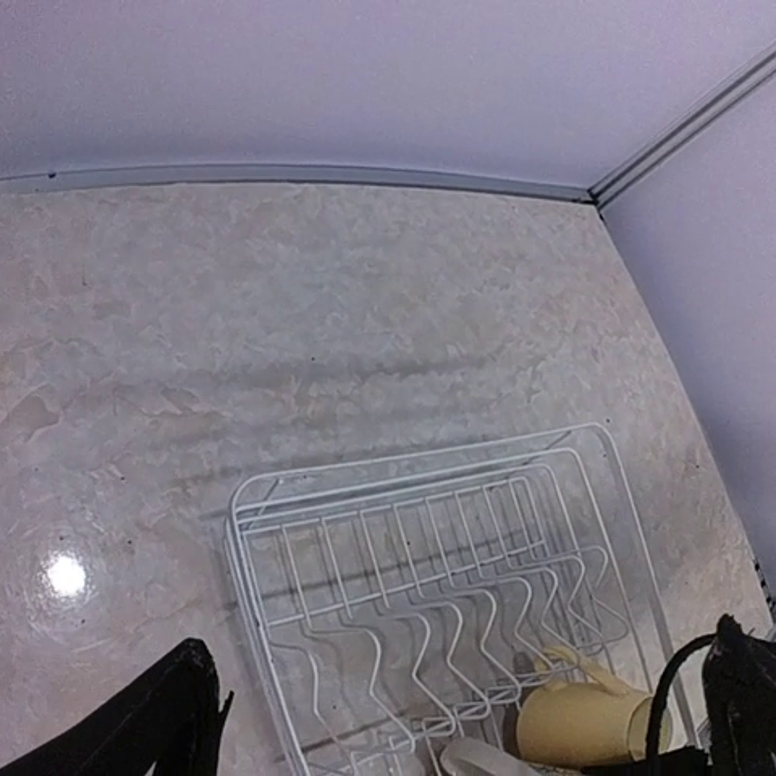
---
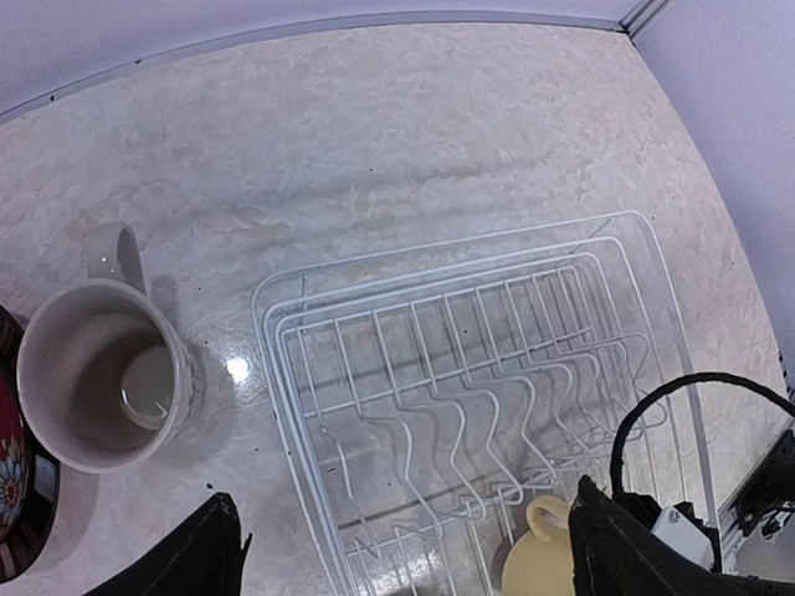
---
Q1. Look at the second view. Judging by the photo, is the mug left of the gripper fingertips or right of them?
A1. Left.

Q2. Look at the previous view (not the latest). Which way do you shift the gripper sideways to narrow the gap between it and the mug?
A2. Right.

